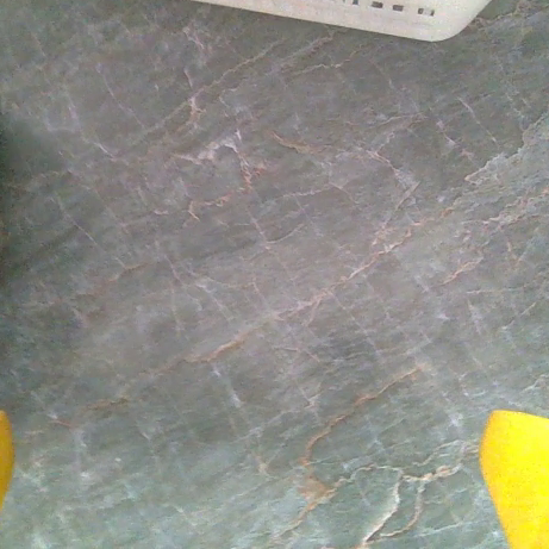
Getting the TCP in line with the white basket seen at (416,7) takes 7.0 centimetres to the right and 8.3 centimetres up.
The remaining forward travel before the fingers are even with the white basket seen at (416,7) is 14.9 centimetres.
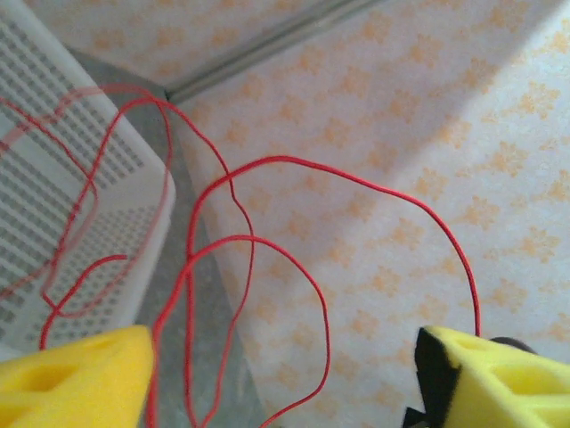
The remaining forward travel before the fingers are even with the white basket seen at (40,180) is 29.0 centimetres.
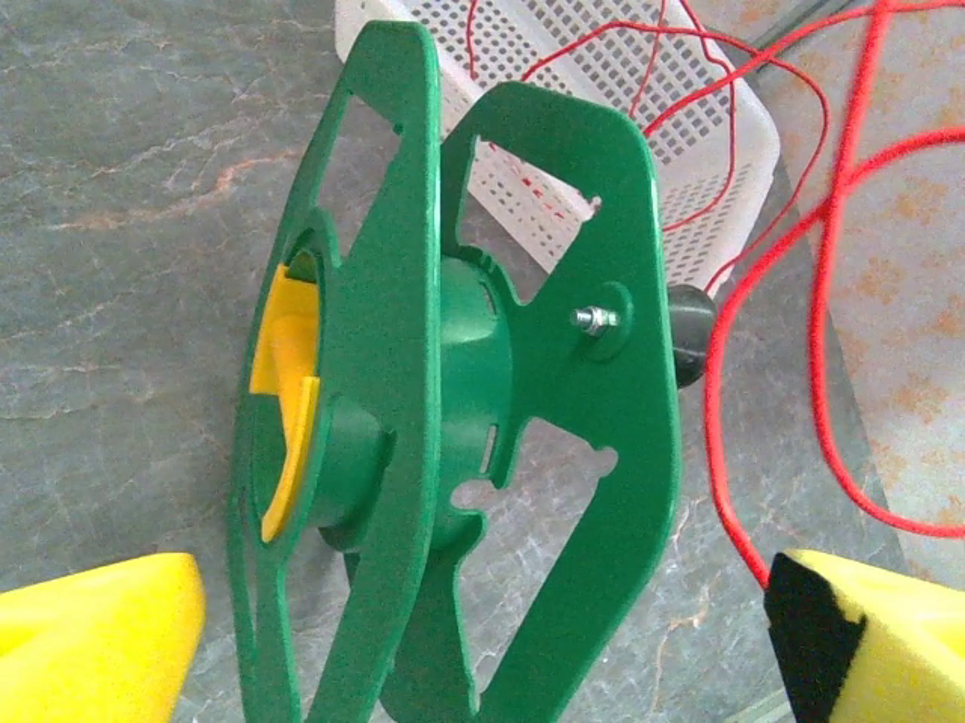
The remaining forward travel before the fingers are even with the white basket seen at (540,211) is 33.5 centimetres.
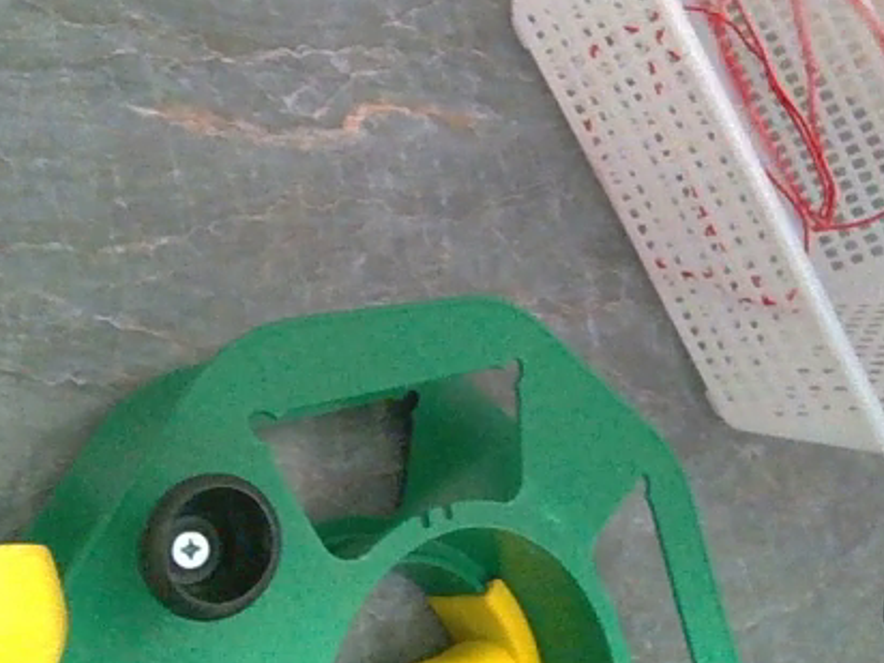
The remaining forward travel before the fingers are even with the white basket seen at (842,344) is 26.2 centimetres.
